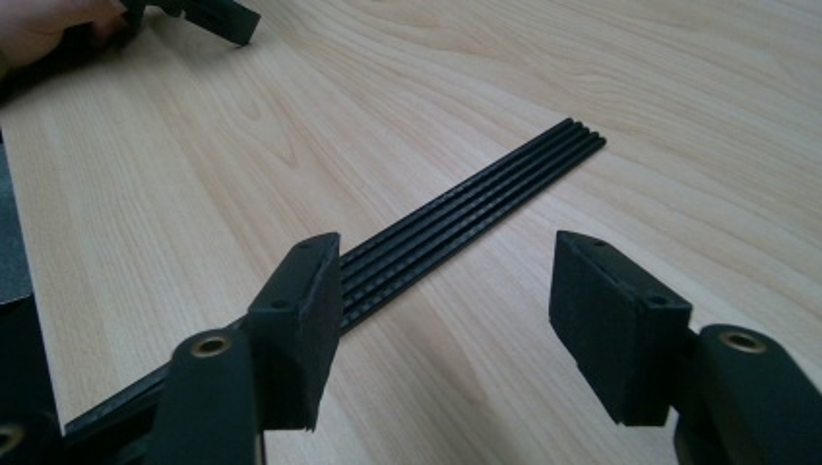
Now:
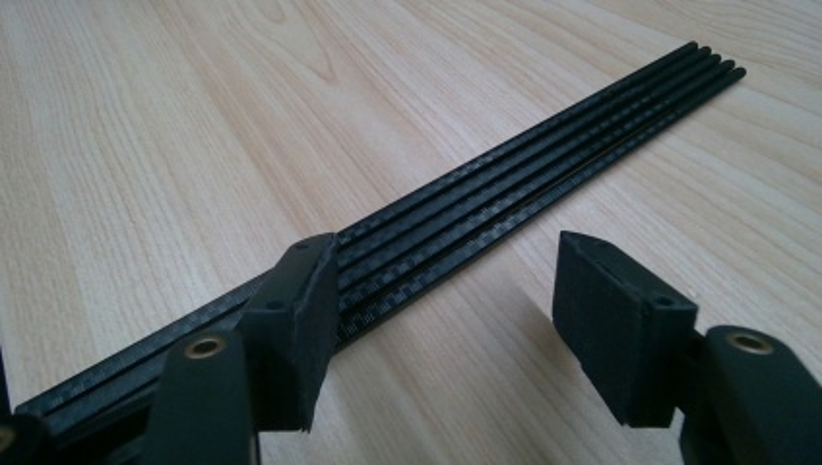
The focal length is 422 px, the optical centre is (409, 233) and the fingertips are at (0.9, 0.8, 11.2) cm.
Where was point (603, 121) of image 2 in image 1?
[498, 184]
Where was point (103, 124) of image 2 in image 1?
[122, 211]
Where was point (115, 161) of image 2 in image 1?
[131, 239]
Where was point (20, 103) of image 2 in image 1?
[60, 197]
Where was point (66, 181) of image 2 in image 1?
[96, 257]
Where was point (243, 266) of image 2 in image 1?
[224, 315]
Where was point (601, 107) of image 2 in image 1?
[498, 173]
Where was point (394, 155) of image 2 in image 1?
[337, 223]
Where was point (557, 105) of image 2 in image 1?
[463, 175]
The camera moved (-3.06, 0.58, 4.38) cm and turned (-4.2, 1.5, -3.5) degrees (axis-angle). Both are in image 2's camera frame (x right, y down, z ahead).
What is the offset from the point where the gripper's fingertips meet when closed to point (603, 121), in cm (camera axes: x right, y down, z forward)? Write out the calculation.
Match in image 1: (498, 184)
Lens distortion: small
Corrected for the turn = (498, 184) rotated by (4.2, -1.5, 3.5) degrees = (491, 158)
Parallax in x = 491 − 603 = -112 px
Pixels from centre = 491 − 409 = 82 px
Depth = (focal length × move right − pixels from centre × move ahead) ÷ parallax = (422 × (-3.06) − 82 × 4.38) ÷ (-112) = (-1291.32 − 359.16) ÷ (-112) = -1650.48 ÷ (-112) = 14.7 cm
Right of the camera = (x − centre x) × depth ÷ focal length = (603 − 409) × 14.7 ÷ 422 = 6.8 cm
Down from the camera = (y − centre y) × depth ÷ focal length = (121 − 233) × 14.7 ÷ 422 = -3.9 cm
Offset = (right, down, depth) − fingertips = (6.8, -3.9, 14.7) − (0.9, 0.8, 11.2) = (5.9, -4.7, 3.5) cm
Would closing now pinch that exact spot? no
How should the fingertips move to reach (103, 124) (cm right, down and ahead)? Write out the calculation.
Match in image 1: (122, 211)
Lens distortion: small
Corrected for the turn = (122, 211) rotated by (4.2, -1.5, 3.5) degrees = (106, 161)
Parallax in y = 161 − 124 = 37 px
Pixels from centre = 161 − 233 = -72 px
Depth = (focal length × move down − pixels from centre × move ahead) ÷ parallax = (422 × 0.58 − (-72) × 4.38) ÷ 37 = (244.76 − (-315.36)) ÷ 37 = 560.12 ÷ 37 = 15.1 cm
Right of the camera ≈ -11.1 cm
Down from the camera ≈ -3.9 cm
Offset = (right, down, depth) − fingertips = (-11.1, -3.9, 15.1) − (0.9, 0.8, 11.2) = (-12.0, -4.7, 3.9) cm
Would closing now pinch that exact spot? no
